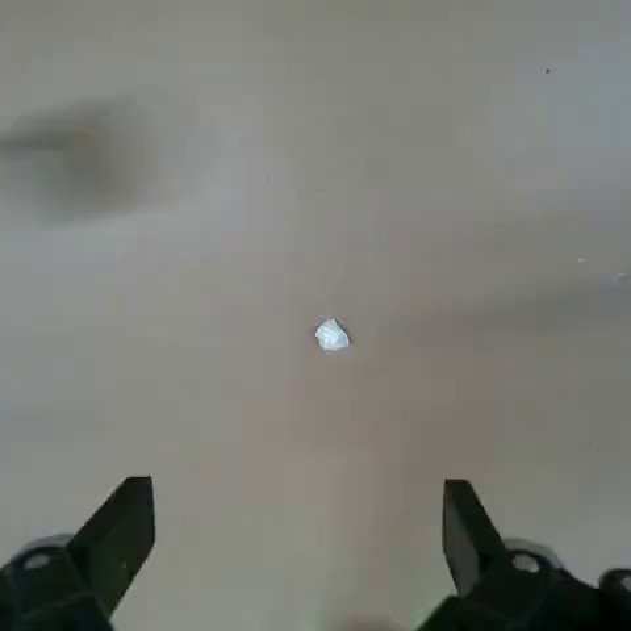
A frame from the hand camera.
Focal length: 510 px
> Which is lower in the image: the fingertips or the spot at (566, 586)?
The spot at (566, 586).
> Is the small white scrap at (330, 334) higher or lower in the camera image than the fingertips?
Higher.
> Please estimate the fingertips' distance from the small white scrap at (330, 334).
0.413 m.
